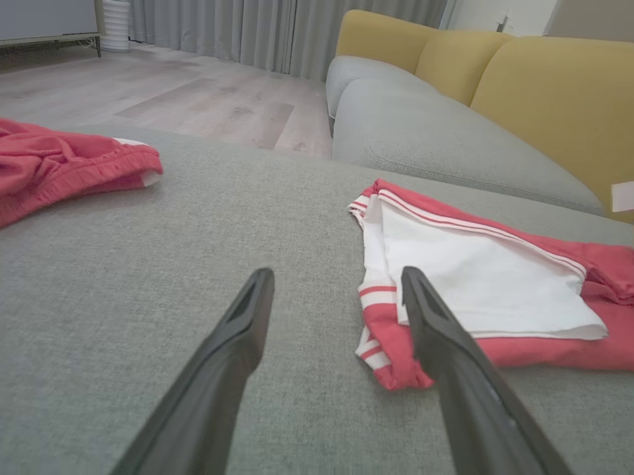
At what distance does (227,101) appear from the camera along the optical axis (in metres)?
2.004

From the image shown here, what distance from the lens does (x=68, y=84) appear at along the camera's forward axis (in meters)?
1.734

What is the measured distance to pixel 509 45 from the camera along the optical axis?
1294 mm

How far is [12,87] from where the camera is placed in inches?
60.94

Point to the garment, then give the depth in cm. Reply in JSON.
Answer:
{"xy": [487, 278], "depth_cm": 20.7}

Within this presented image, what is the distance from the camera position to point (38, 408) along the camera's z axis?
0.423 ft

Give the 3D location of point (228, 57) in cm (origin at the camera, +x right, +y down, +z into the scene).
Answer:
(-88.0, -179.5, 331.9)

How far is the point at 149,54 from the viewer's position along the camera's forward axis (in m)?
2.851

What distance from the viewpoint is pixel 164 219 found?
237 mm

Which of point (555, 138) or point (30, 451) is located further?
point (555, 138)

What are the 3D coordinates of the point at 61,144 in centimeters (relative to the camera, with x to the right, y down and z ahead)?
(-18.2, -6.7, 23.8)

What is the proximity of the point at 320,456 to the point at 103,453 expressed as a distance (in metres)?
0.084

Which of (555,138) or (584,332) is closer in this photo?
(584,332)

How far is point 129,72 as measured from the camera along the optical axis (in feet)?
7.111

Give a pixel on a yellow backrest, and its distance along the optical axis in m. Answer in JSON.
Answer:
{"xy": [573, 85], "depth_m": 0.868}

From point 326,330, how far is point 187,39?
387.5cm

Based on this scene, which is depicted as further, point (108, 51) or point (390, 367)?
point (108, 51)

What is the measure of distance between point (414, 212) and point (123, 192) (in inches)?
8.94

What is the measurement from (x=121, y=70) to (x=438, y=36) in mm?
2085
